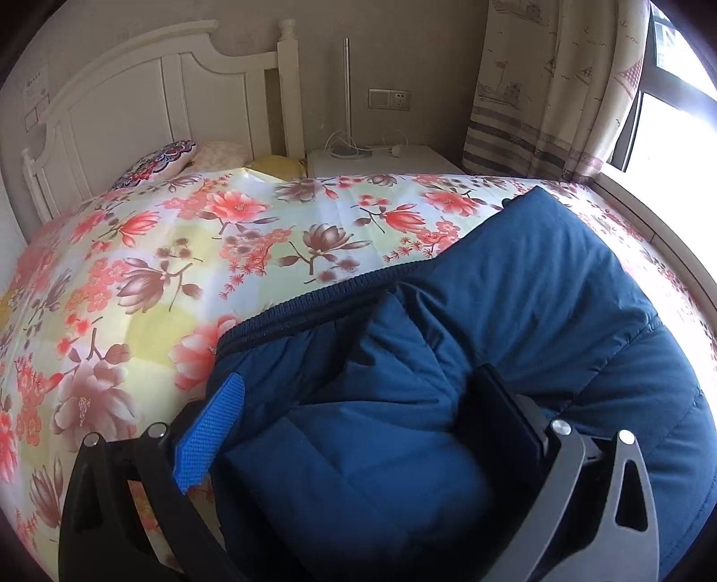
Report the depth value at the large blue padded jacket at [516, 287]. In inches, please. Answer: 4 inches
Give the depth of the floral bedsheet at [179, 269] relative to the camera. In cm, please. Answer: 21 centimetres
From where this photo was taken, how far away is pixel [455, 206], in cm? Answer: 34 centimetres
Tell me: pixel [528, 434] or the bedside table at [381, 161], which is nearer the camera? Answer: pixel [528, 434]
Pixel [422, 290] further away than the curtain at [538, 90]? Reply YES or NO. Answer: NO
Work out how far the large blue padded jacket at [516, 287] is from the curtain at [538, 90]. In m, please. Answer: 0.91 metres
